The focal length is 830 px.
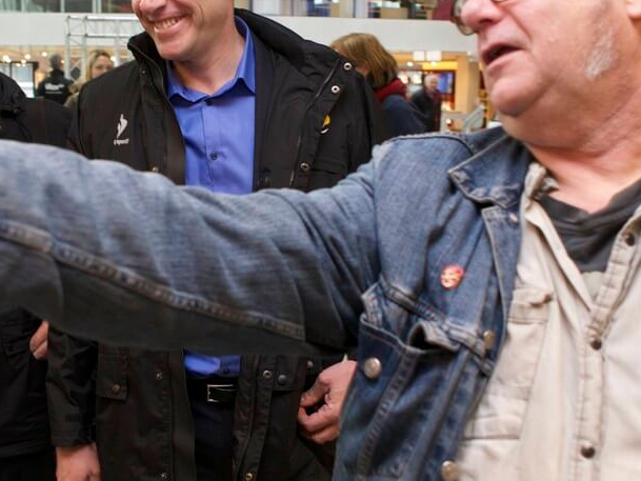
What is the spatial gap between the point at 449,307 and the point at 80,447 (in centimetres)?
131

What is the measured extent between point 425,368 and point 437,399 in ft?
0.15

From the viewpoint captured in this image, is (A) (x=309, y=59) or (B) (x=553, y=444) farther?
(A) (x=309, y=59)

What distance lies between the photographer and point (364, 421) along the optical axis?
4.11 ft

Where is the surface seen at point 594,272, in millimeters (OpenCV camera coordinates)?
(393, 45, 1238)

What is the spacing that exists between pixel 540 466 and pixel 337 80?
1278mm

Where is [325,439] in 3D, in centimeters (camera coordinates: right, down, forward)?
(1, 49, 209)

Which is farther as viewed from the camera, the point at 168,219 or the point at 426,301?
the point at 426,301

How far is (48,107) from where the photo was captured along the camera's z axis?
2448 mm

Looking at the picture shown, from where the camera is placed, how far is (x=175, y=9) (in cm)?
208

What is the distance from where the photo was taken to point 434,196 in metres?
1.30

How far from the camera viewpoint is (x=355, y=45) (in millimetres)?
5379

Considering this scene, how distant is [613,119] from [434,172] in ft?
0.92

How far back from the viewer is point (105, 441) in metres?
2.08

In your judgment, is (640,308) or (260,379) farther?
(260,379)

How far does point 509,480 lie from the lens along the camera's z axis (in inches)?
46.8

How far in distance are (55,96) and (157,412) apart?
9.31 m

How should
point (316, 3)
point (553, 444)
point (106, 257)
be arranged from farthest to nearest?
point (316, 3) → point (553, 444) → point (106, 257)

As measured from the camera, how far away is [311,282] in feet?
3.95

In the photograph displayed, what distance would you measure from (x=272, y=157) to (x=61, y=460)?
975 millimetres

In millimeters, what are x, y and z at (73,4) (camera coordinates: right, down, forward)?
(-5862, -5587, 19201)

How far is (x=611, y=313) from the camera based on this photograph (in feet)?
3.91

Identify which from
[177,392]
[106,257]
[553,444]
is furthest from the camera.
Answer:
[177,392]
